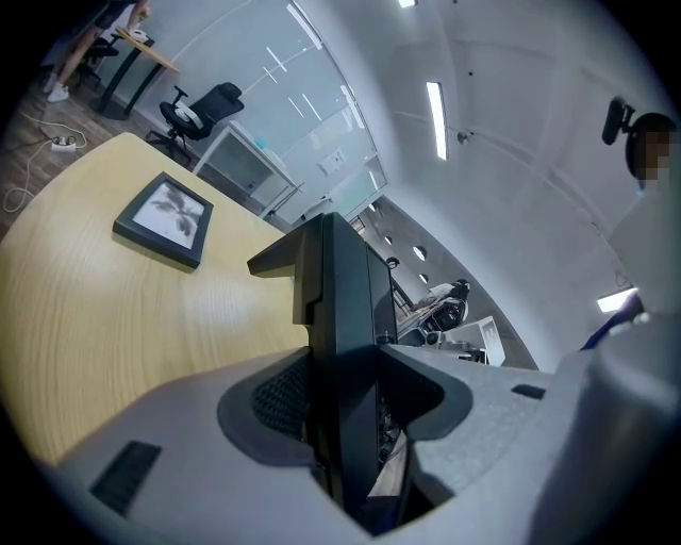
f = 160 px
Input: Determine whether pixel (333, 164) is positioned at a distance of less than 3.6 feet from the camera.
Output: nope
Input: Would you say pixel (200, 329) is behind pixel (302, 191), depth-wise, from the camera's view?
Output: nope
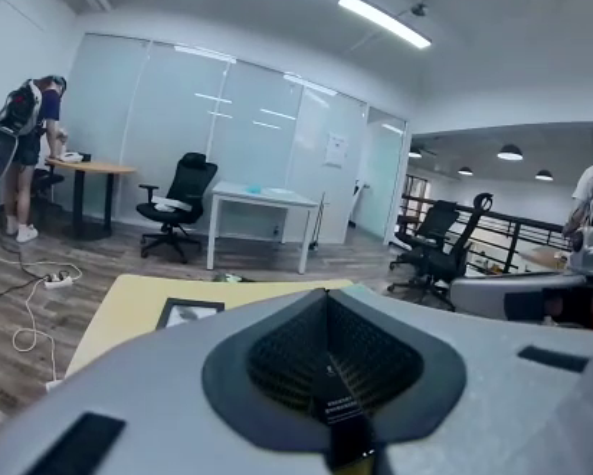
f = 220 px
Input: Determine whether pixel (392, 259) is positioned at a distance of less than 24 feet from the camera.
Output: yep
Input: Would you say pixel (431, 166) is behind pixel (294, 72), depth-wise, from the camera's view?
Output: yep
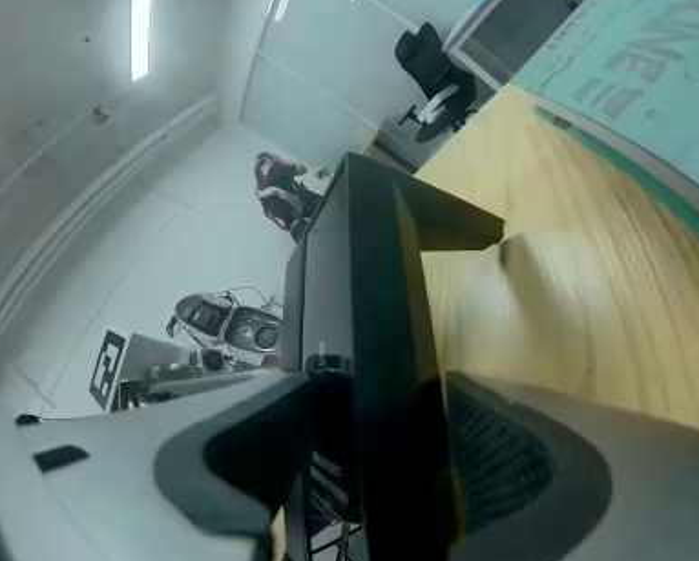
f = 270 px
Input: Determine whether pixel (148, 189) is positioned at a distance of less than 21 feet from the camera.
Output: yep
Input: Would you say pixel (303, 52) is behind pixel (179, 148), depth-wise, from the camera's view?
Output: nope
